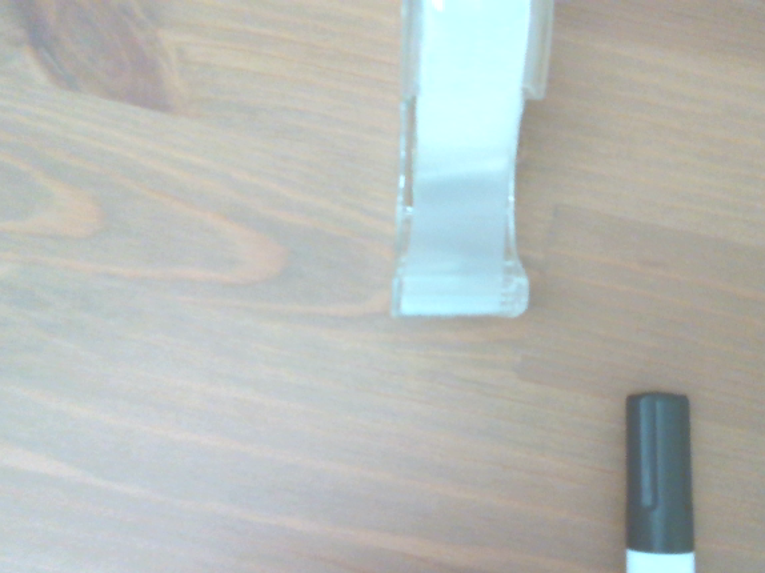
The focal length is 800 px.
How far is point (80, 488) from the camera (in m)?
0.192
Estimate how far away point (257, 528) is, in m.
0.192
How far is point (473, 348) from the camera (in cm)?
20.0
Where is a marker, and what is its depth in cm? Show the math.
Pixel: (661, 563)
Opposite edges: (627, 516), (692, 516)
Size in the image = 692 - 627 = 65 px
True size ≈ 1.4 cm
Distance = focal length * true size / size in the image = 800 * 1.4 / 65 = 17.2 cm
